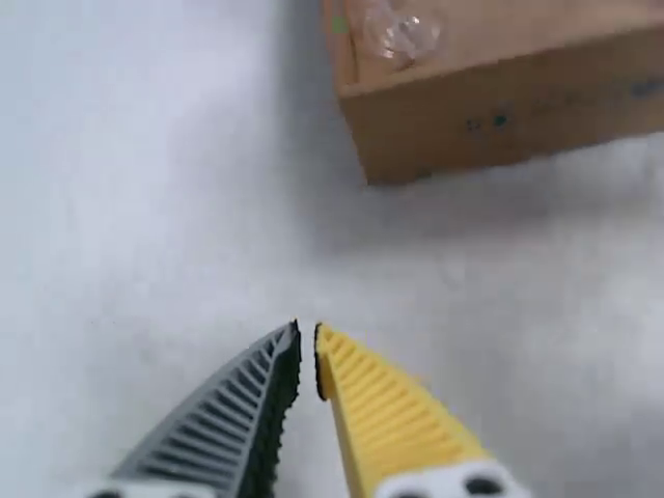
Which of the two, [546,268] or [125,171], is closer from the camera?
[546,268]

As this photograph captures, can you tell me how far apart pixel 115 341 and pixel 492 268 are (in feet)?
0.504

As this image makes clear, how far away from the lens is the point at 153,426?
0.176m

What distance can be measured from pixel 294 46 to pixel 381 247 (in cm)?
12.5

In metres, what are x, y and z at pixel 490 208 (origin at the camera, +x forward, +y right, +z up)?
(0.185, 0.062, 0.016)

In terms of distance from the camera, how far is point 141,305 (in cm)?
19.9

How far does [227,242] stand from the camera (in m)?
0.203

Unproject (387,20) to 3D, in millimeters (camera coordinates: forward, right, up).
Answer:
(218, 25, 107)

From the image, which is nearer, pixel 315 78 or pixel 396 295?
pixel 396 295

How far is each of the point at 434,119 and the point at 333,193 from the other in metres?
0.059

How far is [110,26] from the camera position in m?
0.283

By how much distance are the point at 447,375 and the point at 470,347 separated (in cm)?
1.3

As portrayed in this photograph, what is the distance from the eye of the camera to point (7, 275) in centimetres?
22.1

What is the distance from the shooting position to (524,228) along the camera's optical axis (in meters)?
0.179

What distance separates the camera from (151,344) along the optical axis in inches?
7.48

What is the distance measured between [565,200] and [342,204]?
87mm

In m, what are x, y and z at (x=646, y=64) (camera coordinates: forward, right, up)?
(0.143, 0.096, 0.057)

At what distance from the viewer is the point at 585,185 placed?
0.181 m

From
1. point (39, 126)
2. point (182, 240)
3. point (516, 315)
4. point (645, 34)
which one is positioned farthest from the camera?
point (39, 126)

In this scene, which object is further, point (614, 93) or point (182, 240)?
point (182, 240)

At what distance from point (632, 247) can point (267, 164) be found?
151 mm

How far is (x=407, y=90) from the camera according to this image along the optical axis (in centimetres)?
14.3

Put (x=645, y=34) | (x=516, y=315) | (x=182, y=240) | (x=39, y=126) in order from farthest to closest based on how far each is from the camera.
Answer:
(x=39, y=126), (x=182, y=240), (x=516, y=315), (x=645, y=34)
